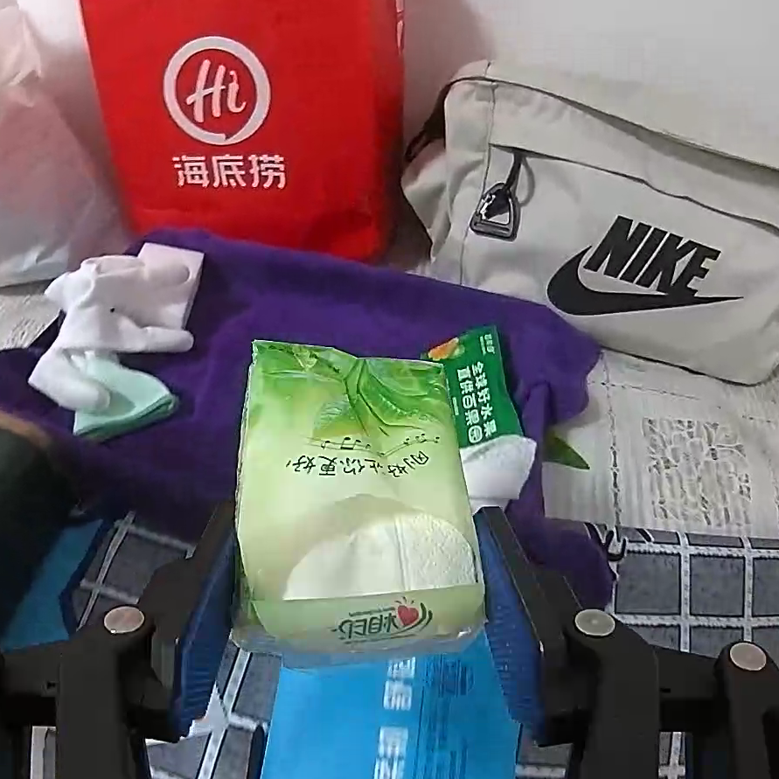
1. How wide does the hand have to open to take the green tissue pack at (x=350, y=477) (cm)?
Roughly 5.0 cm.
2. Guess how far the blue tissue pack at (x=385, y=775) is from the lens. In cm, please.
Roughly 14.1 cm.
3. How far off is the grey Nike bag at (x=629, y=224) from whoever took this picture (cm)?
Roughly 31.3 cm.
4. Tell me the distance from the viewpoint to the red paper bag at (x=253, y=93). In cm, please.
Roughly 33.2 cm.
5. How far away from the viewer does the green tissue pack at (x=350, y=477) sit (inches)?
Roughly 4.4 in.
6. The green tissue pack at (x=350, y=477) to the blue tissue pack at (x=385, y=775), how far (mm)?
Roughly 111 mm.
